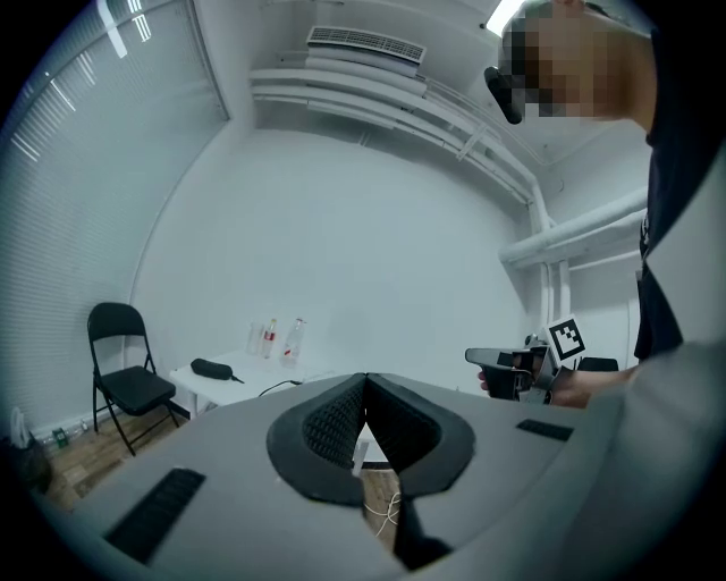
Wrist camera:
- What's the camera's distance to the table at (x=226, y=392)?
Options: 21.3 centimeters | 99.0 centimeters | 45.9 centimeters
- 45.9 centimeters
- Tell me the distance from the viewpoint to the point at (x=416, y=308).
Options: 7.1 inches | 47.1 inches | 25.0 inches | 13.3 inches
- 47.1 inches
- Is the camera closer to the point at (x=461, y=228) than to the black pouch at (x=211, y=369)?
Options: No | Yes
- No
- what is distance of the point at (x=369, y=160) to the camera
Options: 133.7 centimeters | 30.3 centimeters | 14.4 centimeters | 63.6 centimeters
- 133.7 centimeters
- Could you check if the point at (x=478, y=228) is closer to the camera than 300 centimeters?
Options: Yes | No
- Yes
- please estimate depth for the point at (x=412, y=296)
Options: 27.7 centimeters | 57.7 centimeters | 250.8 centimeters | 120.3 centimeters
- 120.3 centimeters
